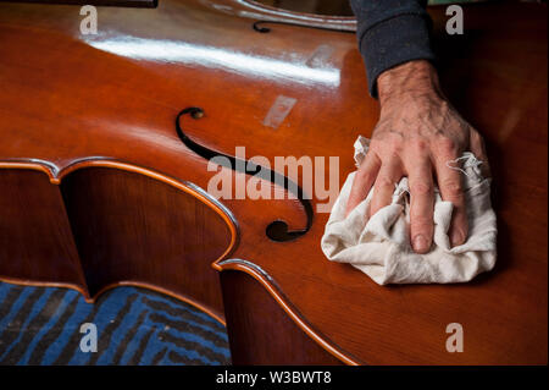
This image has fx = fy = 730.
Question: Okay, the spot at pixel (523, 115) versus the white cloth: which one's closer to the camera?
Answer: white cloth

Question: The spot at pixel (198, 197) is how far from the camera (cm)? Leave out the unit.
Answer: 88.3

Question: How far is the spot at pixel (103, 130) from me, looking through this camera (cm)? Leave out the unit.
Answer: 97.3

Question: From this vantage point, how far off is the spot at pixel (154, 287) (cm)? Leave out the unit.
Answer: 114.4

